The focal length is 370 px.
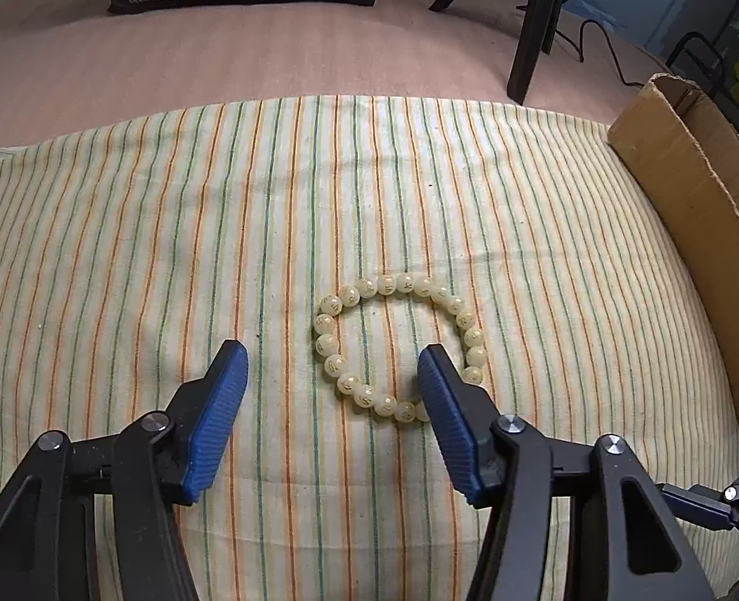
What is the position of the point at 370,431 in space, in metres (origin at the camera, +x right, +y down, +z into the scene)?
(0.001, 0.045, 0.122)

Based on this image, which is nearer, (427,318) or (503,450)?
(503,450)

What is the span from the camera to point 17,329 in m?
0.10

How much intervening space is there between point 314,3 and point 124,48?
0.15 meters

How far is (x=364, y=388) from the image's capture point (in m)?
0.12

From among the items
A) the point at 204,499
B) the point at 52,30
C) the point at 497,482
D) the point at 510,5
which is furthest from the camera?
the point at 510,5

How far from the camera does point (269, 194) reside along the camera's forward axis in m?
0.14

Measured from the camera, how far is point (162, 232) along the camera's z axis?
12.9cm

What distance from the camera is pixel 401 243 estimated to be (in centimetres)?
14.9

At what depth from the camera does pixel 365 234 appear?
14.7cm

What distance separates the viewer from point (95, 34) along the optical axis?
169 mm

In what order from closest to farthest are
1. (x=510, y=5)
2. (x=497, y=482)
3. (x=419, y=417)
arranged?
(x=497, y=482) < (x=419, y=417) < (x=510, y=5)

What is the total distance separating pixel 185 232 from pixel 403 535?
13.8 cm

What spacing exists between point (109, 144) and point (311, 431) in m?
0.16

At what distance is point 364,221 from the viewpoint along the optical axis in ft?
0.49

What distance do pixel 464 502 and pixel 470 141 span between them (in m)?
0.17

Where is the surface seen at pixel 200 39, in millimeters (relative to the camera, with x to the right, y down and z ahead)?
(-108, -170, 181)

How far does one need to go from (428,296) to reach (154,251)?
0.354 ft

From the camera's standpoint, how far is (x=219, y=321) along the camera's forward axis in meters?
0.12

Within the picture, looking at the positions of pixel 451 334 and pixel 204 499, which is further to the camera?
pixel 451 334

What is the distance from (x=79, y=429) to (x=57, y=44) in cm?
28.8

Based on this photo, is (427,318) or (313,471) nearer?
(313,471)

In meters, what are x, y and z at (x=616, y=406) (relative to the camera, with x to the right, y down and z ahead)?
(0.116, 0.053, 0.142)
